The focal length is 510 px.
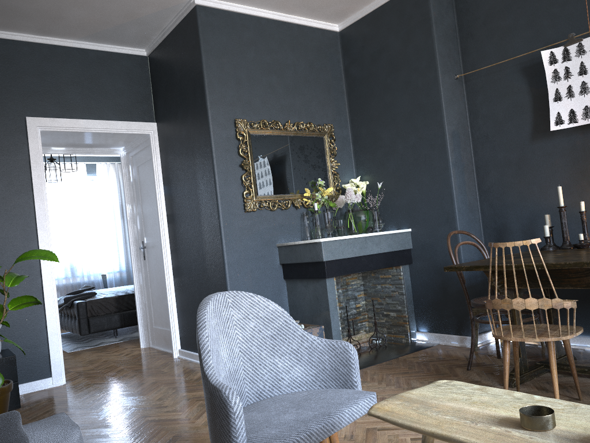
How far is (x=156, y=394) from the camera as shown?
3.66 metres

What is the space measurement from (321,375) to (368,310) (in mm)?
2904

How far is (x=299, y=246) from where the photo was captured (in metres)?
4.08

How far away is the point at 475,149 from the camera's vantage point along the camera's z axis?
4178mm

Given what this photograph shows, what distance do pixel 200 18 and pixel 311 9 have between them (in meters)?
1.03

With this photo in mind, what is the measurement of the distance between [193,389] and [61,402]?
978 mm

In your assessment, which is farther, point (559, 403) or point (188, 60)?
point (188, 60)

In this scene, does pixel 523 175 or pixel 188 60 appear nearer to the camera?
pixel 523 175

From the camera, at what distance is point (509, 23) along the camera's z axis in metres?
3.86

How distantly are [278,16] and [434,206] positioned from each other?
7.10 ft

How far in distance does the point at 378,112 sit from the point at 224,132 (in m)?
1.43

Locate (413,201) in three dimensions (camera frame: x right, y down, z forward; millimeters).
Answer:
(1016, -239, 4361)

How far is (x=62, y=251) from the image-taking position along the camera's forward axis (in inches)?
339

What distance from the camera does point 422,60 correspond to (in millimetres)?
4176

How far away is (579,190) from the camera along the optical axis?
354cm

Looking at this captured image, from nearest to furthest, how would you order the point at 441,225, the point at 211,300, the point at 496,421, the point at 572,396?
the point at 496,421 < the point at 211,300 < the point at 572,396 < the point at 441,225

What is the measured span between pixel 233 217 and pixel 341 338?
1.28 metres

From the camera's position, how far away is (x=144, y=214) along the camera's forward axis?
5.52 m

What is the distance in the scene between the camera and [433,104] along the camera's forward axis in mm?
4117

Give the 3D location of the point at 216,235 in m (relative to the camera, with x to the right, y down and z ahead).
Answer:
(-0.63, 0.04, 4.11)

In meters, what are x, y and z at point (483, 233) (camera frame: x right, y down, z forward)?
(1.54, 0.03, 4.18)

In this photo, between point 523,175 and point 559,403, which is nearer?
point 559,403

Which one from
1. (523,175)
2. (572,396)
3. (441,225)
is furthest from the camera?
(441,225)
